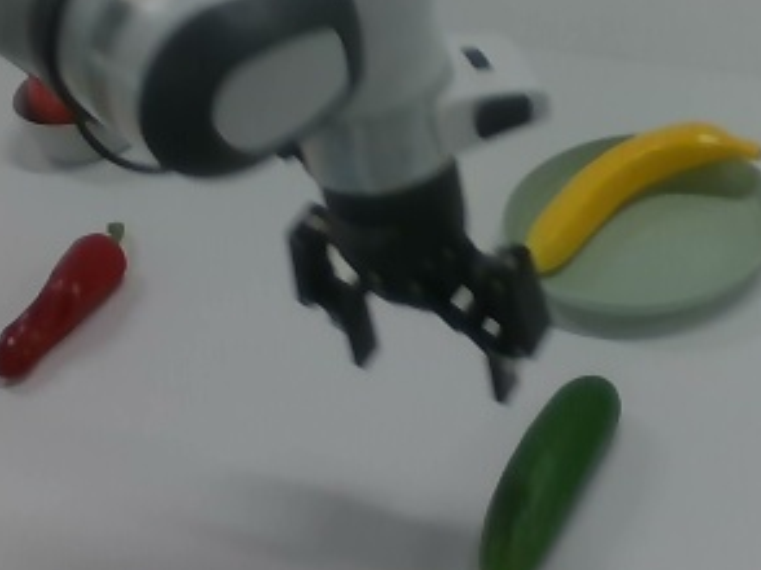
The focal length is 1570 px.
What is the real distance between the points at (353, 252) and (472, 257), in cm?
6.4
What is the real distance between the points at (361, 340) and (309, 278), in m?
0.06
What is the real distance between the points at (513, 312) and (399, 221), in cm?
8.2
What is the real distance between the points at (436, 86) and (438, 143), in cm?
3.0
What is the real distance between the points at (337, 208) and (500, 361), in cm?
13.5
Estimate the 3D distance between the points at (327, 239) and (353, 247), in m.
0.06
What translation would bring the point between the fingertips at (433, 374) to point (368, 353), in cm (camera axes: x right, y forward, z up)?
-3.8, 2.0, 0.9
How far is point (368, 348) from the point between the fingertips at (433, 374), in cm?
4.4
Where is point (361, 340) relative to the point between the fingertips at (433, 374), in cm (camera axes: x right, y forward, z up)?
-4.2, 0.9, 1.8
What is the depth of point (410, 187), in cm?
79.1
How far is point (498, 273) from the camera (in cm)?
81.1
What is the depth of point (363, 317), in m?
0.91
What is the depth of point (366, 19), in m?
0.72
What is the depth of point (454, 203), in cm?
81.2
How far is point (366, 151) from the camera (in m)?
0.76
